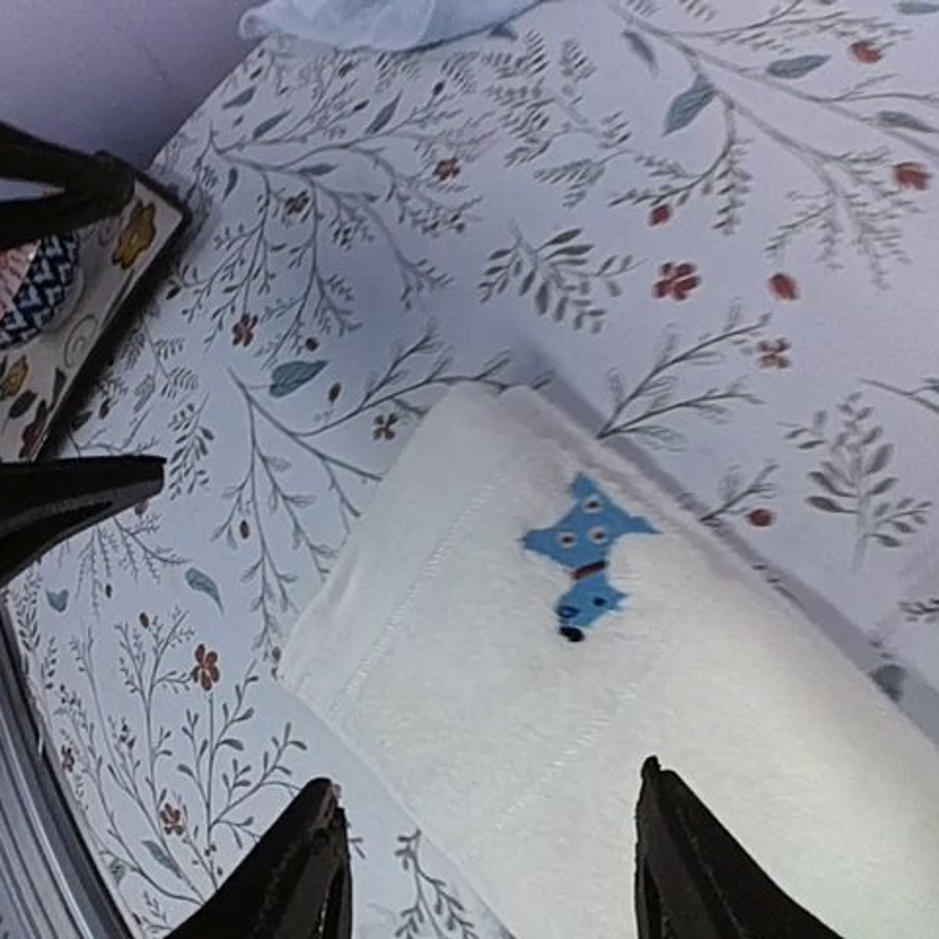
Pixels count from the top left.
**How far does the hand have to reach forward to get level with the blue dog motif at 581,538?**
Roughly 10.6 centimetres ahead of the tips.

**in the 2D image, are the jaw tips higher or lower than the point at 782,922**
The jaw tips are higher in the 2D image.

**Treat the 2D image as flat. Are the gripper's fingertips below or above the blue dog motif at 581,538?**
The gripper's fingertips appear below the blue dog motif at 581,538 in the 2D image.

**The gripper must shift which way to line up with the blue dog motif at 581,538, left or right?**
Right, no doubt.

